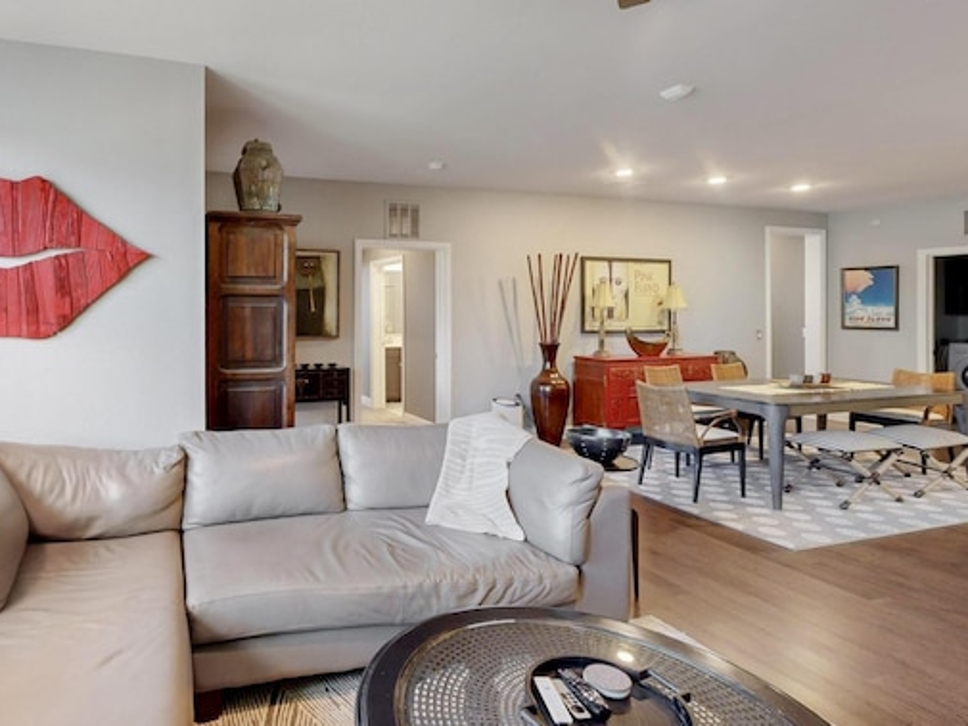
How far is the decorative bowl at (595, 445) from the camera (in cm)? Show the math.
Opposite edges: (566, 434), (630, 443)
Actual size ≈ 28.3 cm
Size in the image = √((630 − 566)² + (443 − 434)²) = 65 px
Focal length ≈ 690 px
Distance from the camera = focal length × actual size ÷ size in the image = 690 × 28.3 ÷ 65 = 300.4 cm
